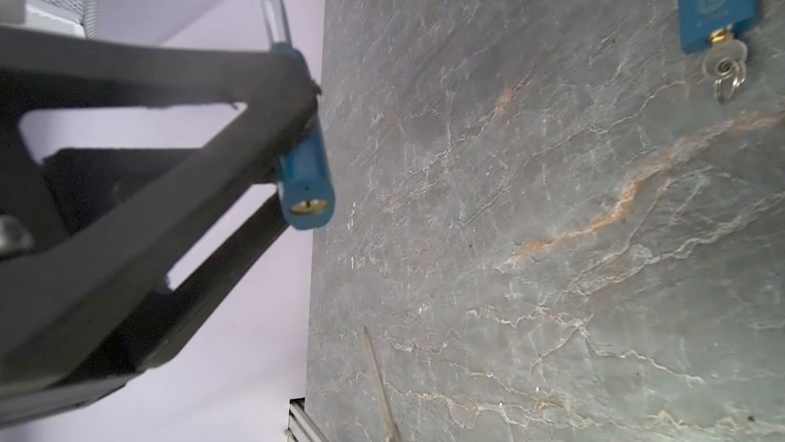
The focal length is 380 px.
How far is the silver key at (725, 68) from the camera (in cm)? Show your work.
True size ≈ 1.8 cm
Opposite edges: (706, 54), (743, 81)
Size in the image = √((743 - 706)² + (81 - 54)²) = 46 px
Distance from the camera = focal length · true size / size in the image = 380 · 1.8 / 46 = 14.9 cm
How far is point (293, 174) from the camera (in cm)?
10.2
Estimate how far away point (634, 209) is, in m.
0.19
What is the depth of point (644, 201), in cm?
18.1
